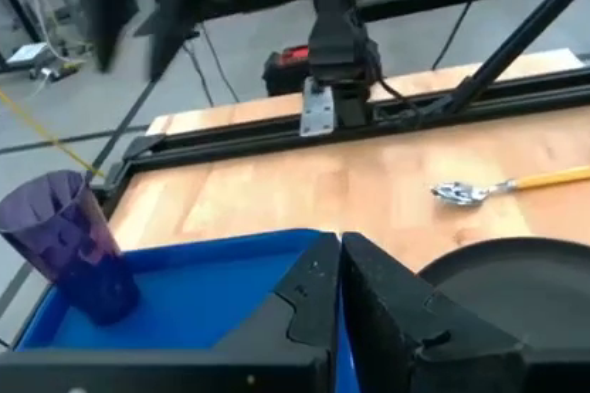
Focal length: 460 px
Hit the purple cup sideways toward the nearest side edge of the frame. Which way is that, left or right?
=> left
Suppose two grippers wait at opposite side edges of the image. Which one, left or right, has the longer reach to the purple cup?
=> right
